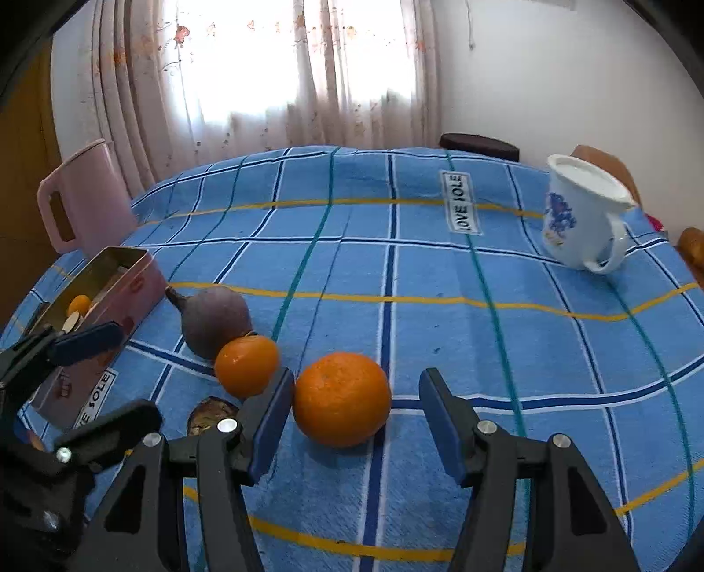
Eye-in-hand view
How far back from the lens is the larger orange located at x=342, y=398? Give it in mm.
About 105 mm.
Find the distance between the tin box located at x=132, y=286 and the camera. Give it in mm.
About 185 mm.
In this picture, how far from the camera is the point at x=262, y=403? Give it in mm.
About 87 mm.
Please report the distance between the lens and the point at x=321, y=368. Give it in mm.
About 118 mm.
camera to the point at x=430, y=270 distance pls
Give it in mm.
About 214 mm.
